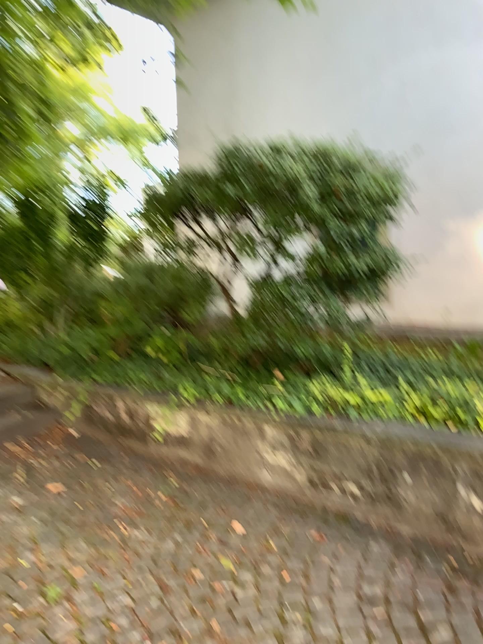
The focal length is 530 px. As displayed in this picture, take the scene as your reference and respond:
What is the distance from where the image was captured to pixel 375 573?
7.15ft

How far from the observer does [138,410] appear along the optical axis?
3807mm

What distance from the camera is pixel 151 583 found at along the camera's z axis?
216 cm

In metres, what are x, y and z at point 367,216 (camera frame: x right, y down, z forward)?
(0.67, -0.52, 2.82)

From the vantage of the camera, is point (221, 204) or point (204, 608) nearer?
point (204, 608)

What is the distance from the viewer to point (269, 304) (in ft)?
10.5

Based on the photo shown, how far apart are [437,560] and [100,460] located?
217cm

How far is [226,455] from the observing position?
3189 mm

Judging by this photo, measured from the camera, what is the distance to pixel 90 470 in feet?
11.0

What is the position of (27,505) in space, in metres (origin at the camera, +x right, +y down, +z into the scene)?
(-1.15, 1.03, 2.88)

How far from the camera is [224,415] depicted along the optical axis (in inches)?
127

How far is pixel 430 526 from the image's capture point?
2346mm

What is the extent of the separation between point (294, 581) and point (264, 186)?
1.99m

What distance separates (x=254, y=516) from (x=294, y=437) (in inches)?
17.6

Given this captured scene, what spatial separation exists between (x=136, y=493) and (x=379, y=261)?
1.87 metres

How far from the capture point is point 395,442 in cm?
243

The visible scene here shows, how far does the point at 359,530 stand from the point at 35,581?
1.44 meters

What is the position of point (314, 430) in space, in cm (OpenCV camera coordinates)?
(38, 60, 276)

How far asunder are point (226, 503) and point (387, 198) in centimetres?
185
